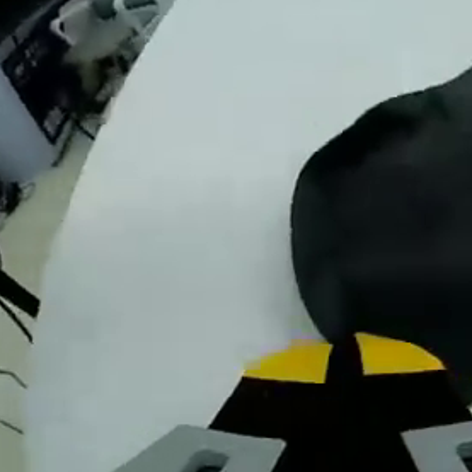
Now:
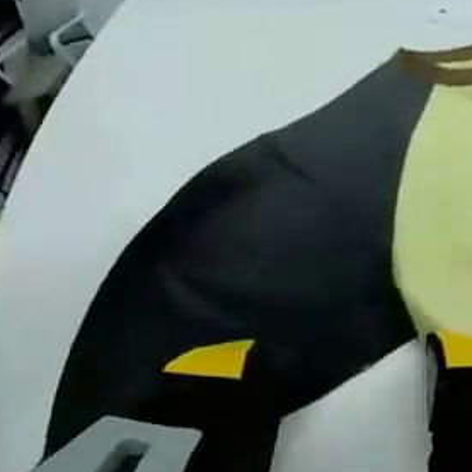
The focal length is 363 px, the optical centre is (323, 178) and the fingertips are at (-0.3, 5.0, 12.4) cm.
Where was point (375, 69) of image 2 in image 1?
out of view
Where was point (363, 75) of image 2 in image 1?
[460, 67]
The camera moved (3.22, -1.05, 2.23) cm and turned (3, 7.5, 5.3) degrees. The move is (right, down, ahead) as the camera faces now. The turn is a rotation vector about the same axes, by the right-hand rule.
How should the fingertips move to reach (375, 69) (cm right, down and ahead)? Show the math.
Match in image 1: out of view, so can't triangulate
Depth by eye ≈ 28.2 cm
Right of the camera ≈ 4.2 cm
Down from the camera ≈ -8.9 cm
From the fingertips = (right, down, depth) - fingertips = (4.2, -8.9, 28.2) - (-0.3, 5.0, 12.4) = (4.5, -13.9, 15.8) cm
Between the fingers? no
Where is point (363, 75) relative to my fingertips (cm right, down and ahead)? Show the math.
Match in image 1: (460, 67)
Lens distortion: too large to triangulate
Depth by eye ≈ 28.8 cm
Right of the camera ≈ 3.3 cm
Down from the camera ≈ -8.5 cm
From the fingertips = (right, down, depth) - fingertips = (3.3, -8.5, 28.8) - (-0.3, 5.0, 12.4) = (3.6, -13.5, 16.4) cm
Between the fingers? no
